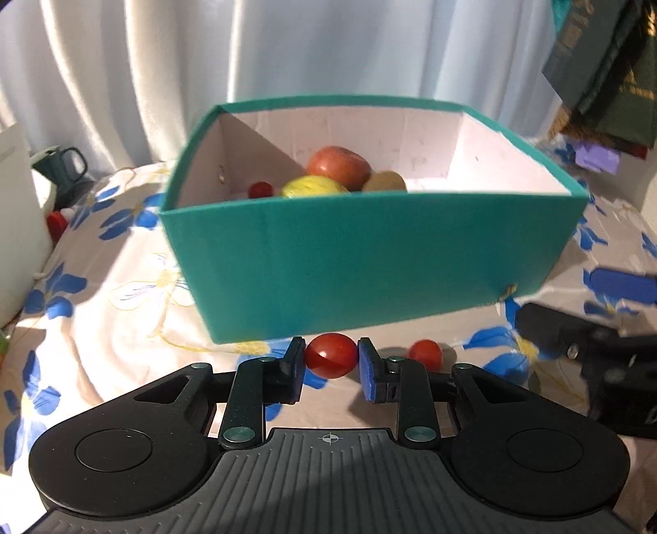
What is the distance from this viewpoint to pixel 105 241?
277 millimetres

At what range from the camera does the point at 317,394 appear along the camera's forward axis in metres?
0.18

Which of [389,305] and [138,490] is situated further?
[389,305]

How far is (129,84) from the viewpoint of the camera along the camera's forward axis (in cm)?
31.6

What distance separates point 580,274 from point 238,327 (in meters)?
0.34

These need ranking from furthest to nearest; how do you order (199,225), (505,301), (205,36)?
(205,36), (505,301), (199,225)

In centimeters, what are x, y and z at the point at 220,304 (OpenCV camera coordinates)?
(-6.3, 1.9, 17.0)

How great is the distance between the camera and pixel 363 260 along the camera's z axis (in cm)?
16.2

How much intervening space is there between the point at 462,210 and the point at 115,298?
273 mm

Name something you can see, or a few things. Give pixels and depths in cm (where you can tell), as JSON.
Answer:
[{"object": "apple", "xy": [338, 166], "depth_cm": 27.8}, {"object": "green box", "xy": [369, 263], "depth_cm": 16.4}, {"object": "brown fruit", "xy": [383, 182], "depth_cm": 27.7}, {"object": "yellow fruit", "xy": [314, 187]}, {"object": "small tomato", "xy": [331, 360], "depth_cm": 13.4}, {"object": "flowered tablecloth", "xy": [123, 329], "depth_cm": 20.1}]

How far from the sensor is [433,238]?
0.16 m

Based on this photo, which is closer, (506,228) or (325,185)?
(506,228)

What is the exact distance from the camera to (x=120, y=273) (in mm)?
243

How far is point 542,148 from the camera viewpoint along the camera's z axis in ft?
1.70

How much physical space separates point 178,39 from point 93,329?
1.169 feet

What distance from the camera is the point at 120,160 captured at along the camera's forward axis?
38.3cm

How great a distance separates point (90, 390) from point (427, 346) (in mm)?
238

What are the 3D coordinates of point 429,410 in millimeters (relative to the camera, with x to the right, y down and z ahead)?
(26, 36, 70)
